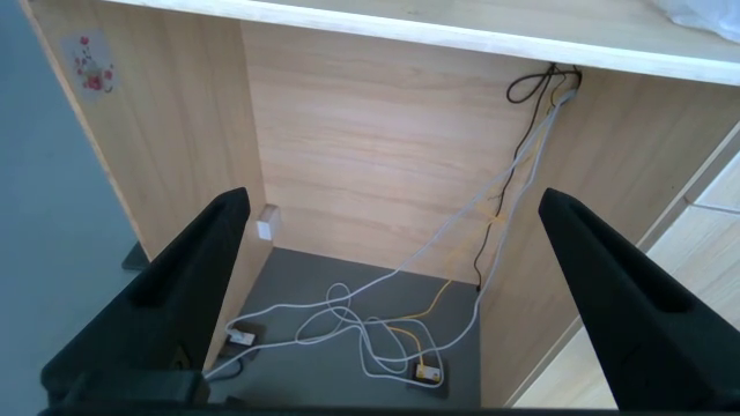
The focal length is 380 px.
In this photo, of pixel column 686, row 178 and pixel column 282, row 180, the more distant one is pixel column 282, row 180.
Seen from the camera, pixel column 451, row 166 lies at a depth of 0.99 m.
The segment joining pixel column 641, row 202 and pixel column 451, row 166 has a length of 0.52 m.
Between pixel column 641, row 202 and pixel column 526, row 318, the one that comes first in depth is pixel column 641, row 202.
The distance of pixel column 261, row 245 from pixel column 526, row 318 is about 0.82 m.
